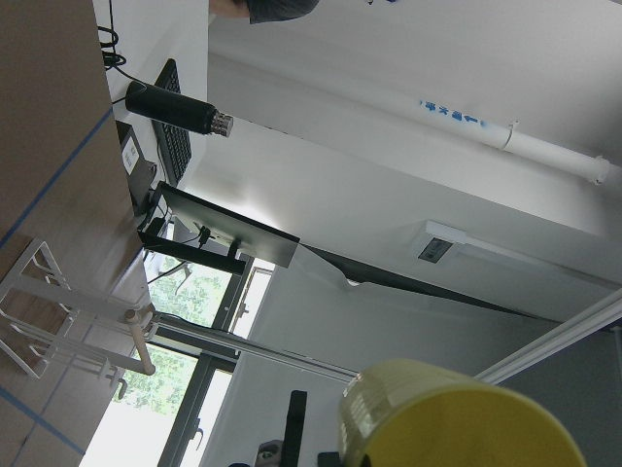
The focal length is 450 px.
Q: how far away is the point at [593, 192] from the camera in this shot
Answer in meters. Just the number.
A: 2.55
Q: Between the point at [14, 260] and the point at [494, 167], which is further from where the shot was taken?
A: point at [494, 167]
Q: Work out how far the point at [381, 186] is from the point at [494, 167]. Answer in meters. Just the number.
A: 0.63
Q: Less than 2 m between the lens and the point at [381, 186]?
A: No.
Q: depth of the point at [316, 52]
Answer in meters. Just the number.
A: 2.68
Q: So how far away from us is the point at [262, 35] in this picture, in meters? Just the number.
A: 2.62
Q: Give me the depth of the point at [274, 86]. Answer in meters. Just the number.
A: 2.48
